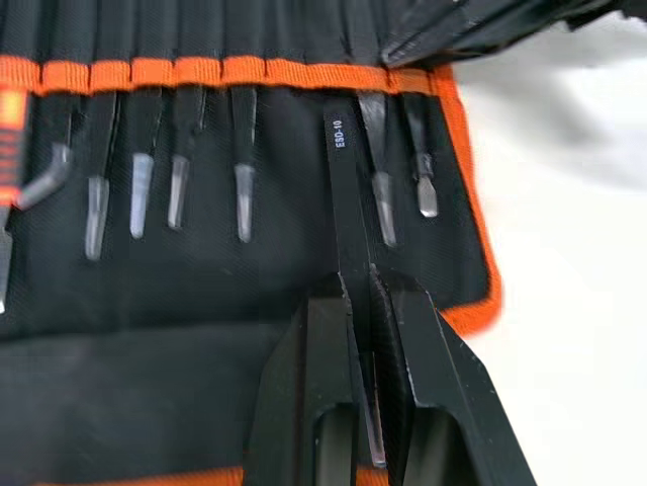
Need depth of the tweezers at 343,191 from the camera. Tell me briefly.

Depth: 11.9 centimetres.

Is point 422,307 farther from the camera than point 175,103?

nope

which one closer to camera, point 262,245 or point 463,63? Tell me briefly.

Looks like point 262,245.

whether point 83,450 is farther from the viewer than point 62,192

nope

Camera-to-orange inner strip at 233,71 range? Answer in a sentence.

I'd say 14.9 centimetres.

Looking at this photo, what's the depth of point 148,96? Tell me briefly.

14.5 centimetres, roughly.

